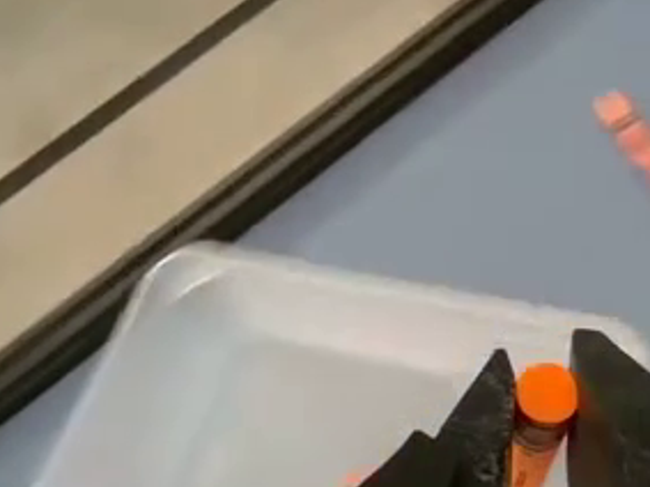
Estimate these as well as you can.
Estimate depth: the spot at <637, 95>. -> Around 343 millimeters.
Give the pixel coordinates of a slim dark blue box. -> Not in view.
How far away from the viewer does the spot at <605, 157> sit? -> Around 331 millimeters.
